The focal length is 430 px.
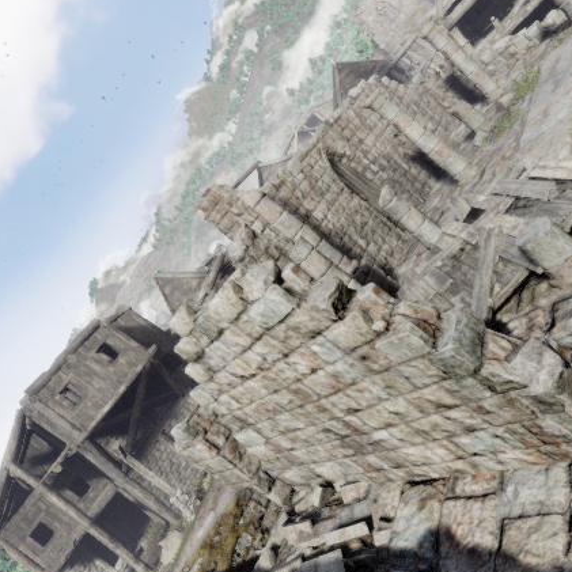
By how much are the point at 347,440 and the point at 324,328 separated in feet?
8.14

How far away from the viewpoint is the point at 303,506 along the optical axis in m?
8.14

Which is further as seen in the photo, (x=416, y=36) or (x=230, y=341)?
(x=416, y=36)

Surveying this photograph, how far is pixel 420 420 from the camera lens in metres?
5.52

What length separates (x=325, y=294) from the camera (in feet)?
16.1

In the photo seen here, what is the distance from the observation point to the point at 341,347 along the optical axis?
521 centimetres

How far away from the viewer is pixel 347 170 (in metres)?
15.8

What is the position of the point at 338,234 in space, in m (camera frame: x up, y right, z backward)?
(1.60, 1.60, -13.63)

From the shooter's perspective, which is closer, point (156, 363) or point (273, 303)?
point (273, 303)

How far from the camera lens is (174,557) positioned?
17454 mm

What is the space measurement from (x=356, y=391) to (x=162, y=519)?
20.7 metres

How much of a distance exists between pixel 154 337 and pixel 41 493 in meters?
8.84

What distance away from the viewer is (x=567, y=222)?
23.7 feet

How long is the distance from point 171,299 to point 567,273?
27.1m

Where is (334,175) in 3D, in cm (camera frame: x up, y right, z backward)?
(370, 159, -1475)

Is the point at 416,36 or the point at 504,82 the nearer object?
the point at 504,82

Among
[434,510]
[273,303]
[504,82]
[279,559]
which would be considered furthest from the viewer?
[504,82]

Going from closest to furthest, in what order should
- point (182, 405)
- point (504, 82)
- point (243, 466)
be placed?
point (243, 466) < point (504, 82) < point (182, 405)

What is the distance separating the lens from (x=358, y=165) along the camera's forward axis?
1604 centimetres

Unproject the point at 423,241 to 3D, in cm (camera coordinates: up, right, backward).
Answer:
(117, 354, -1162)

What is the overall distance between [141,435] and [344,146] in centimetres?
1627

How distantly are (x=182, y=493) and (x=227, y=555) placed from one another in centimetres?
1162

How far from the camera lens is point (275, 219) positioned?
11.9 meters
